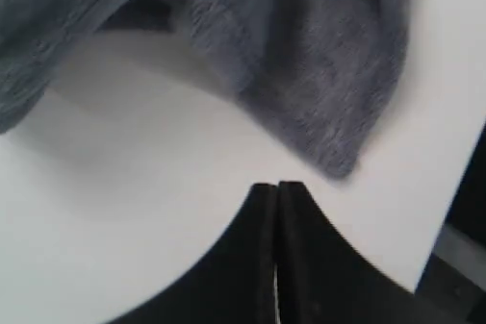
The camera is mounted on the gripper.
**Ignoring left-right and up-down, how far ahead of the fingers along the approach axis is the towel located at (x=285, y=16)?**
5.7 in

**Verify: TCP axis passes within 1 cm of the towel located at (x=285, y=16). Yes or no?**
no

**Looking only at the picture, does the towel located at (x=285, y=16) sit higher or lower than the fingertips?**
higher

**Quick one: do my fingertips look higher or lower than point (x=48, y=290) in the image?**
higher

